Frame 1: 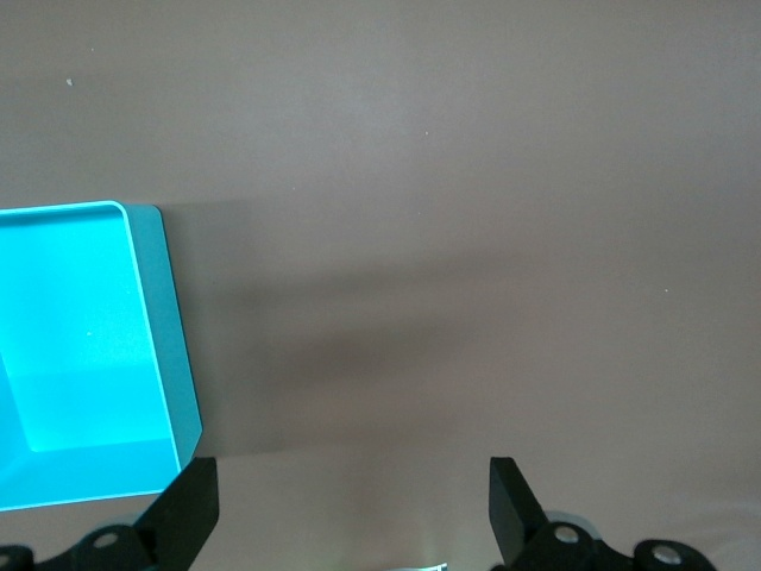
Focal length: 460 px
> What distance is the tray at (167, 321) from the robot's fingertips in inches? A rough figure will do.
~17 inches
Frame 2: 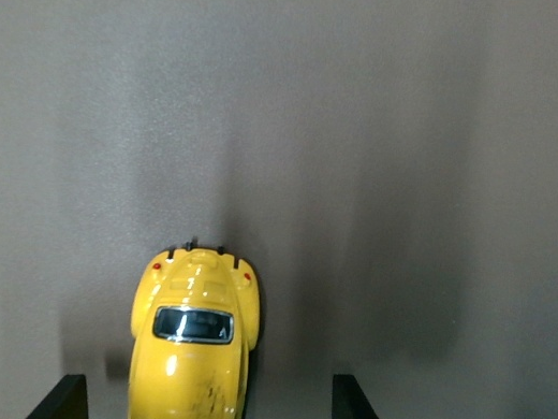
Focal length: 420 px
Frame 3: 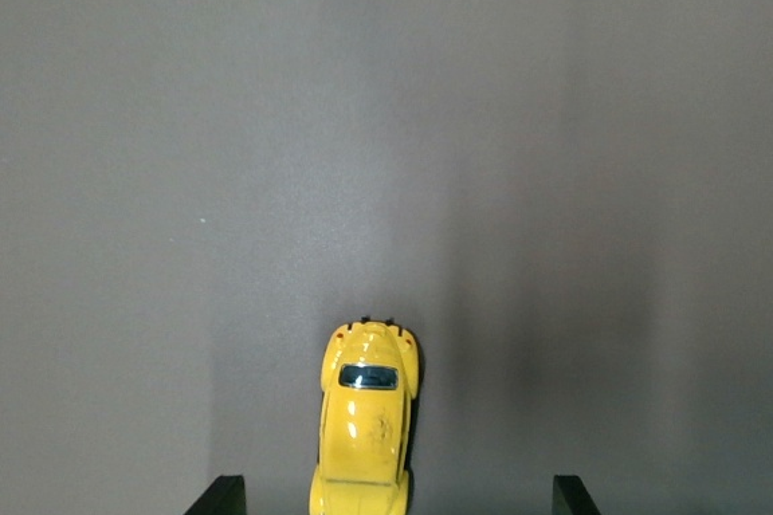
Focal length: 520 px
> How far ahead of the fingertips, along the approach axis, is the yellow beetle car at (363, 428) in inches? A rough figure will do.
~3 inches
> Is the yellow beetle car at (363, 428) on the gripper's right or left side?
left
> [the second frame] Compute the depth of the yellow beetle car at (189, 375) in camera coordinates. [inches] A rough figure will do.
~5 inches
